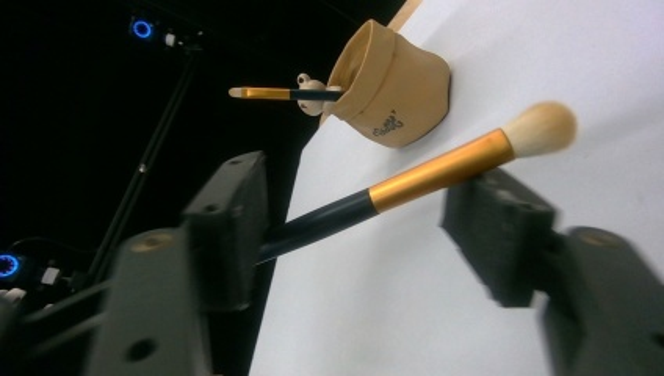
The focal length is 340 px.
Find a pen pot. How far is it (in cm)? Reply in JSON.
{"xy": [390, 74], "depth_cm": 23.6}
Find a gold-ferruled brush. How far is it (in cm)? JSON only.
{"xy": [541, 132], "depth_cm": 8.1}
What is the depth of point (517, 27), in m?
0.21
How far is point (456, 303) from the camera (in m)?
0.19
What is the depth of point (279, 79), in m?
1.41
